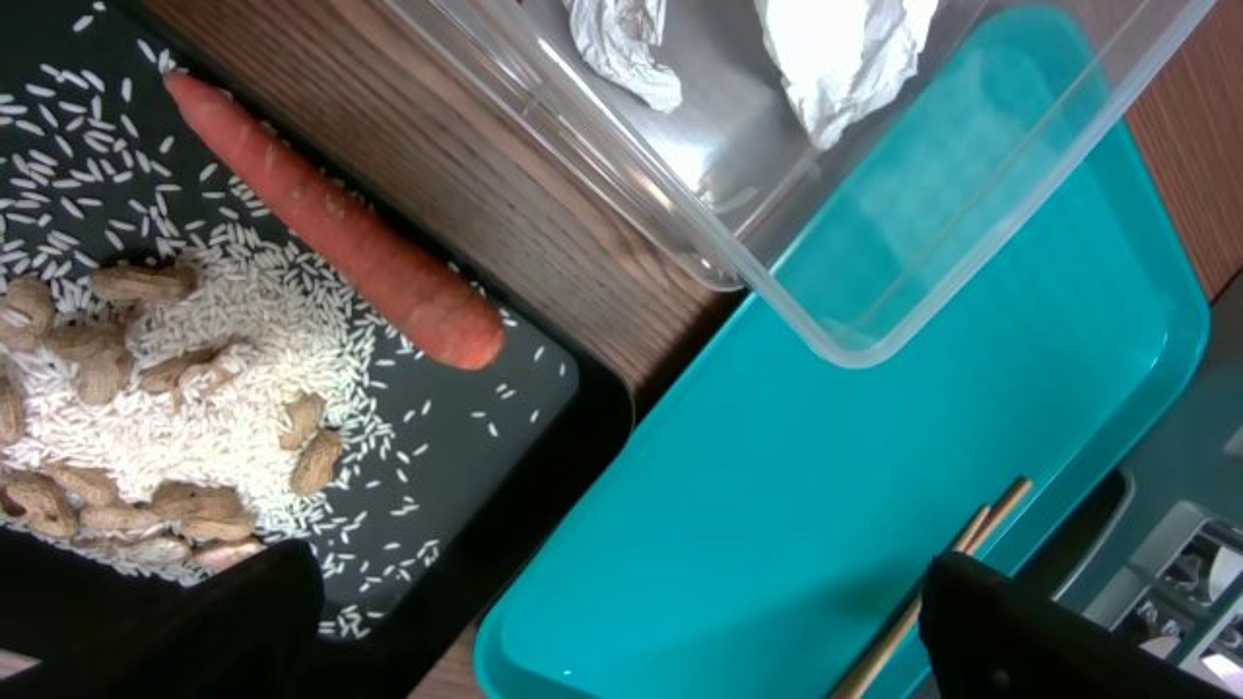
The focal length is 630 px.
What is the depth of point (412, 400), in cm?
24.9
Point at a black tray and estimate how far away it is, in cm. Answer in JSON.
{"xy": [84, 600], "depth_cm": 22.8}
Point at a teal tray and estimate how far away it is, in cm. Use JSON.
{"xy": [713, 585], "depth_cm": 34.1}
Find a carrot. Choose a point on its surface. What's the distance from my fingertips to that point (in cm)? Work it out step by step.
Where the fingertips would meet: at (617, 574), depth ≈ 9.5 cm
Carrot: at (403, 280), depth ≈ 21.1 cm
Ahead = object depth − fingertip depth = 21.1 − 9.5 = 11.6 cm
Right of the fingertips ≈ -7.3 cm
Down from the fingertips ≈ -5.7 cm
Total distance = √(ahead² + right² + down²) = √(11.6² + (-7.3)² + (-5.7)²) = 14.8 cm
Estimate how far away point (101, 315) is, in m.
0.200
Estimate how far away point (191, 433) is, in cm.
21.8
